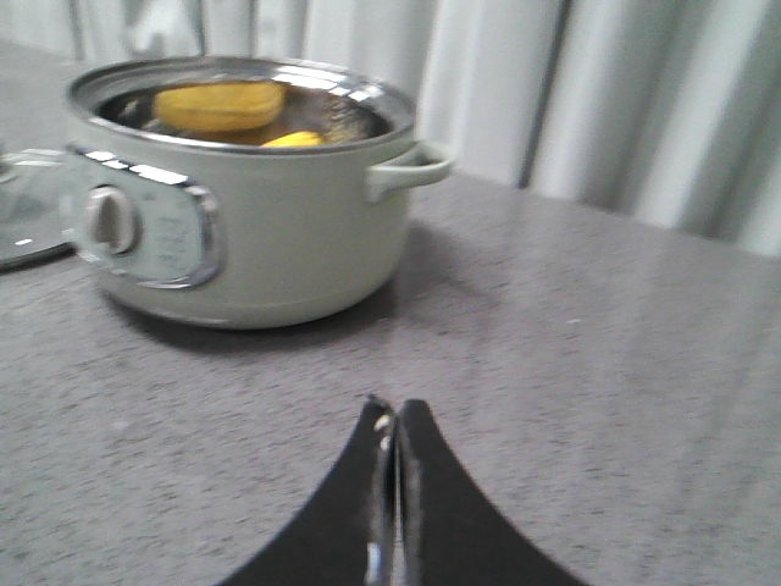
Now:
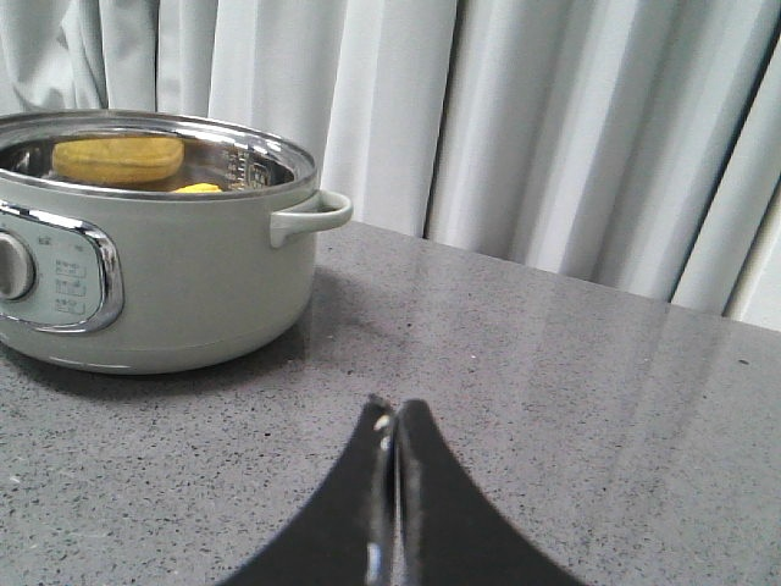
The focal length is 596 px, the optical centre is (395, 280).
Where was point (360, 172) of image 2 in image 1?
[458, 116]
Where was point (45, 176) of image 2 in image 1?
[150, 125]
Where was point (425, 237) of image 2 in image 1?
[524, 188]
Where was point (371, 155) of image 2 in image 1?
[470, 98]
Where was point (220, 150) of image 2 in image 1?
[317, 97]
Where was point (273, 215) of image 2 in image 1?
[371, 169]
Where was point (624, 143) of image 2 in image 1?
[762, 83]
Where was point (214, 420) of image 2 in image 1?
[307, 378]
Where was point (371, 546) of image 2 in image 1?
on the gripper
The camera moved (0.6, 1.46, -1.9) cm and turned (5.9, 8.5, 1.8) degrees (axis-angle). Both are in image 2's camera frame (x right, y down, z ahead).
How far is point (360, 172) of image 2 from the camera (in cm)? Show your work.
Same point in image 1: (458, 116)
Lens distortion: small
With the camera's turn undone = (458, 116) rotated by (-5.9, -8.5, -1.8) degrees = (365, 181)
Shift in y = 181 - 172 = 9 px, too small to triangulate
Depth by eye ≈ 73.9 cm
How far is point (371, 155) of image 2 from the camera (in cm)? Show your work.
Same point in image 1: (470, 98)
Lens distortion: small
With the camera's turn undone = (470, 98) rotated by (-5.9, -8.5, -1.8) degrees = (376, 164)
Shift in y = 164 - 155 = 9 px, too small to triangulate
Depth by eye ≈ 72.5 cm
